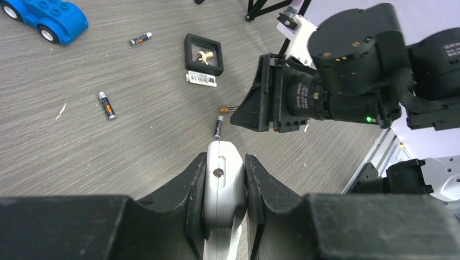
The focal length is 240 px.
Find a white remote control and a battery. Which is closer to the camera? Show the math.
White remote control: at (197, 78), depth ≈ 42.1 cm
Battery: at (102, 97), depth ≈ 32.6 cm
Depths: 32.6 < 42.1
Closer: battery
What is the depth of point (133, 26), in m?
0.40
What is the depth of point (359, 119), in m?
0.24
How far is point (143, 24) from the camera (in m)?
0.41
